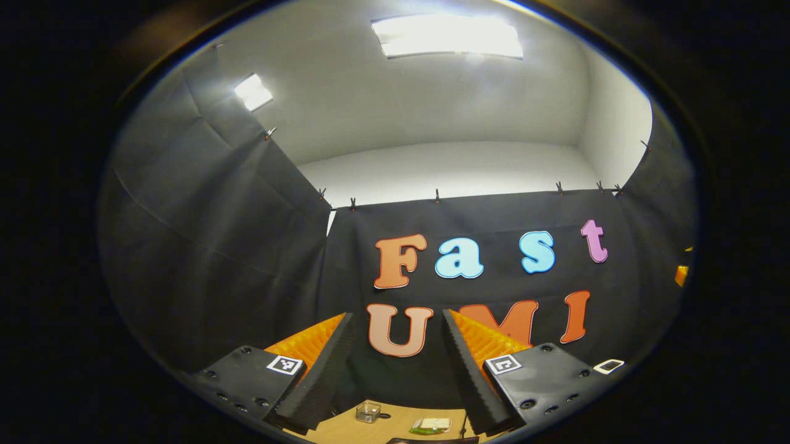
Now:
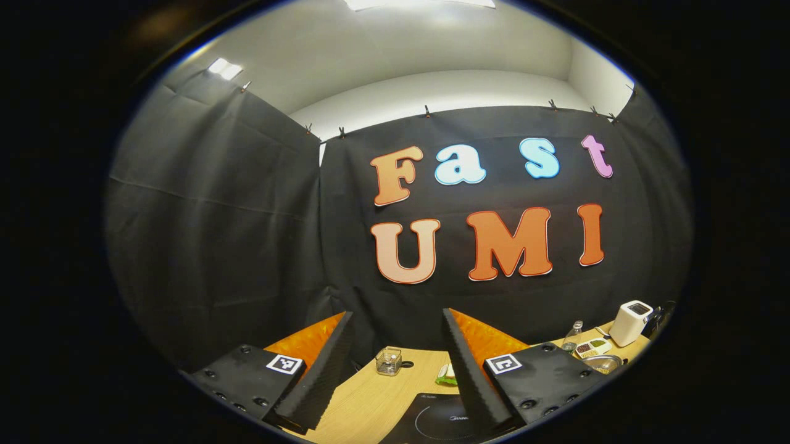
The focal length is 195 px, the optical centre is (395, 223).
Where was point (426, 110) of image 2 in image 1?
[436, 194]
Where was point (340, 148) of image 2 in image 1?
[349, 221]
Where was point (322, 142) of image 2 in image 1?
[332, 209]
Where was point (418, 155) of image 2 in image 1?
[422, 244]
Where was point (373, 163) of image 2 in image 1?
[378, 245]
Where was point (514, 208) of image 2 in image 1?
[504, 302]
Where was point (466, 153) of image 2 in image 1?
[467, 248]
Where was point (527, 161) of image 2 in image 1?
[524, 257]
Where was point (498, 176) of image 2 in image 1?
[494, 271]
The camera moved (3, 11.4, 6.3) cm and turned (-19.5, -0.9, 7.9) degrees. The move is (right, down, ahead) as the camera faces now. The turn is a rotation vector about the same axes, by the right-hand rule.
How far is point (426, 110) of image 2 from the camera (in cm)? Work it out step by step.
Same point in image 1: (436, 194)
Lens distortion: too large to triangulate
Depth by eye ≈ 79.5 cm
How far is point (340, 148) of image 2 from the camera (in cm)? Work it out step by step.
Same point in image 1: (349, 221)
Lens distortion: too large to triangulate
Depth by eye ≈ 90.3 cm
